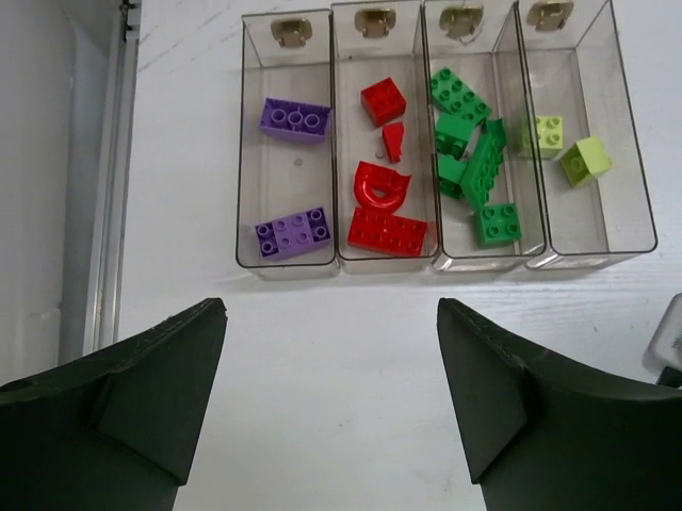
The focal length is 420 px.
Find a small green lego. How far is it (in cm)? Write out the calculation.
Position in the image: (586, 162)
Opposite edges: (576, 143), (594, 179)
Apparent size = √((594 − 576)² + (179 − 143)²) = 40 px
True size ≈ 3.4 cm
Distance = focal length × true size / apparent size = 420 × 3.4 / 40 = 35.7 cm
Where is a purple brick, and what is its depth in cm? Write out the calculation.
Position in the image: (290, 121)
Opposite edges: (291, 142), (297, 103)
Apparent size = √((297 − 291)² + (142 − 103)²) = 39 px
True size ≈ 3.7 cm
Distance = focal length × true size / apparent size = 420 × 3.7 / 39 = 39.8 cm
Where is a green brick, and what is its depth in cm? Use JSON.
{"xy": [453, 96], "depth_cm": 38.9}
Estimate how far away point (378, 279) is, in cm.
36.8
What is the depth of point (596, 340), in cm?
34.6
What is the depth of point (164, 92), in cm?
42.7
